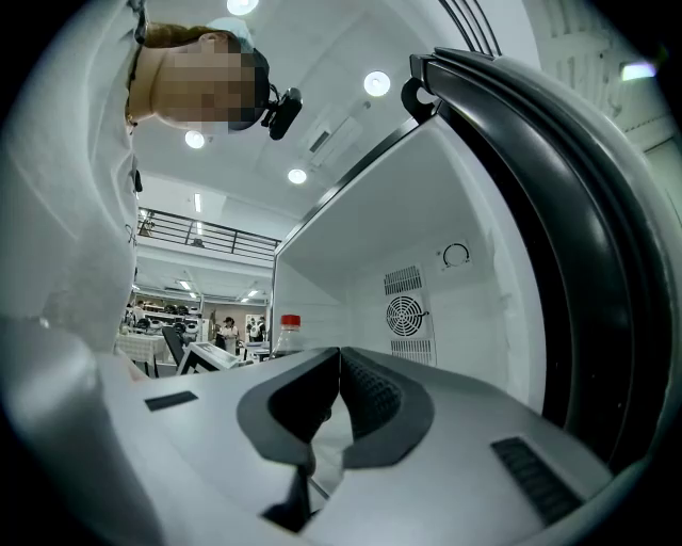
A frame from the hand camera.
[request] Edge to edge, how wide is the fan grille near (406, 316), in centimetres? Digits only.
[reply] 8
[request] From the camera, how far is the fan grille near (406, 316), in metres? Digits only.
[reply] 0.31
